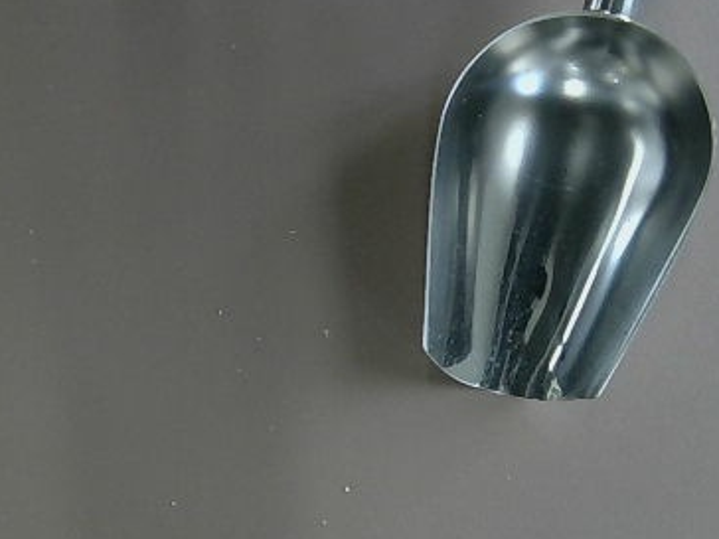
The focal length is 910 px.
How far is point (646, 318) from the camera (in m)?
0.365
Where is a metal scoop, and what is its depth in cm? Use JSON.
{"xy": [575, 139], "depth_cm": 34.2}
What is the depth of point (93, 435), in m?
0.370
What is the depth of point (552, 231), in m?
0.343
